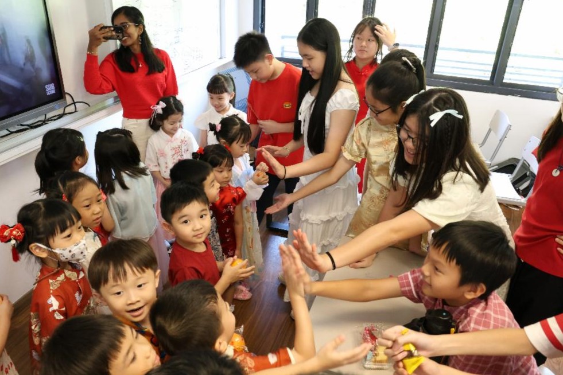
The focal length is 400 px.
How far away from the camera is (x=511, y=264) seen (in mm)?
1144

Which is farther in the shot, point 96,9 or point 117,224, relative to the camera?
point 96,9

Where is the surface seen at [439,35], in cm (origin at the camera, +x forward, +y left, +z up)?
(451, -177, 170)

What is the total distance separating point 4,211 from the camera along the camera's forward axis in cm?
228

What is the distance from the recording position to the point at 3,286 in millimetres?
2348

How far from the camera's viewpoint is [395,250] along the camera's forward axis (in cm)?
173

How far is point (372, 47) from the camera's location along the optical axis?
10.5 ft

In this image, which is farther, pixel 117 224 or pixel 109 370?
pixel 117 224

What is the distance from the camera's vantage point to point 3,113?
212cm

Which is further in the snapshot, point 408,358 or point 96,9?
point 96,9

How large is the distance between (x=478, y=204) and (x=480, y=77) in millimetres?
3806

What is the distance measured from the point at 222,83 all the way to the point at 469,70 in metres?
3.12

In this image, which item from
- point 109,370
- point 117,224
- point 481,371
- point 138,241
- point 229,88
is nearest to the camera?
point 109,370

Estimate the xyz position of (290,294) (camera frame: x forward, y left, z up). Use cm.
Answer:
(127, -3, -34)

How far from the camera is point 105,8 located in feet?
8.57

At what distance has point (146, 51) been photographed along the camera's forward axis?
272 centimetres

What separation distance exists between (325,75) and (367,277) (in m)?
0.95

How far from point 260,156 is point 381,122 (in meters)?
1.05

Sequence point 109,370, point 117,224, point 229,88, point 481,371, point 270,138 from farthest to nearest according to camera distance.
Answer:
point 229,88, point 270,138, point 117,224, point 481,371, point 109,370

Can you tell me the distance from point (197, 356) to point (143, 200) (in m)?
1.48

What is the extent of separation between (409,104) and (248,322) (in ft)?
5.33

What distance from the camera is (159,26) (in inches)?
130

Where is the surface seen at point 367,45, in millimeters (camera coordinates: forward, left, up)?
(3166, -678, 1124)
